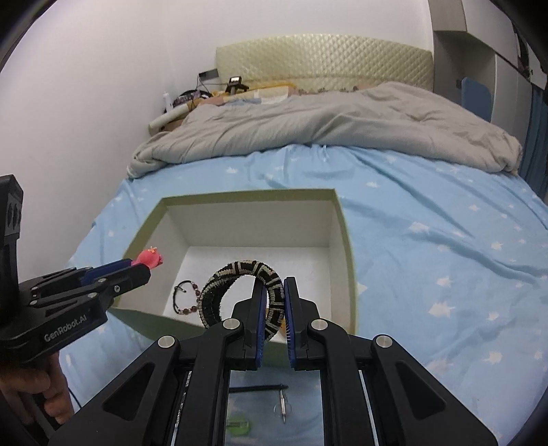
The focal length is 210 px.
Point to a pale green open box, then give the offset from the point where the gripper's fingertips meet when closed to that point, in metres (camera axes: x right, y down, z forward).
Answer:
(247, 199), offset (-0.032, -0.073, 0.129)

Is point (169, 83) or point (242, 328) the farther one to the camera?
point (169, 83)

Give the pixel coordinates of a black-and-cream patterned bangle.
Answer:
(234, 275)

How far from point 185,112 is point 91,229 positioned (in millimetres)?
1126

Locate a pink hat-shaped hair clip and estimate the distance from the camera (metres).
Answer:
(150, 258), 0.165 metres

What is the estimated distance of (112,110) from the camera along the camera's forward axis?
82.6cm

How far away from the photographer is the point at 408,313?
0.694 feet

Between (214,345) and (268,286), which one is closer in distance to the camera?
(214,345)

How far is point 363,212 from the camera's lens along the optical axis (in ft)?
1.133

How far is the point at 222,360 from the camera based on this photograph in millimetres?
61

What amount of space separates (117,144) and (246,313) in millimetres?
1359

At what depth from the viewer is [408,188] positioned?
1.249 feet

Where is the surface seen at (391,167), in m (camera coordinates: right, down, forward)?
(0.295, -0.151, 0.444)

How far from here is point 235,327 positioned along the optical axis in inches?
3.01

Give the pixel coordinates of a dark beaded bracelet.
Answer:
[187, 297]

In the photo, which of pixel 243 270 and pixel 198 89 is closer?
pixel 243 270

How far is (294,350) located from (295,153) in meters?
0.529

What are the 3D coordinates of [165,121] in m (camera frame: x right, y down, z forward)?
(-0.744, -0.745, 1.201)

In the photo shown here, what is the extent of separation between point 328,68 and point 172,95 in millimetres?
1266

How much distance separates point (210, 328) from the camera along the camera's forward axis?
75mm

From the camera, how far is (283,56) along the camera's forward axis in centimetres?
114.9
